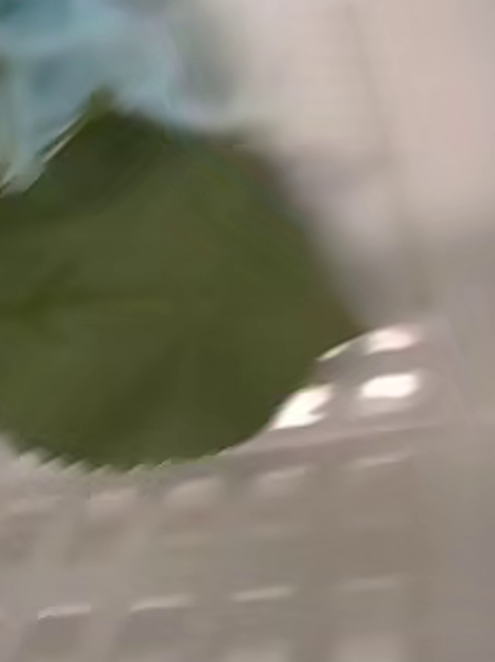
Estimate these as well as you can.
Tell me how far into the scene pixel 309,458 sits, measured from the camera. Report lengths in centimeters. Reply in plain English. Measured from the camera, pixel 309,458 is 23.0 cm away.
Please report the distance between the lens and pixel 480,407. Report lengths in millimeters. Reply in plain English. Pixel 480,407 sits 217 mm from the camera.
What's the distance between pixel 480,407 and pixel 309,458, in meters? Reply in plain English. A straight line from pixel 480,407 to pixel 309,458 would be 0.046 m long.
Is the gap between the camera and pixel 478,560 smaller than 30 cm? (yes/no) yes
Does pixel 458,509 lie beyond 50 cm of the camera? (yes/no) no
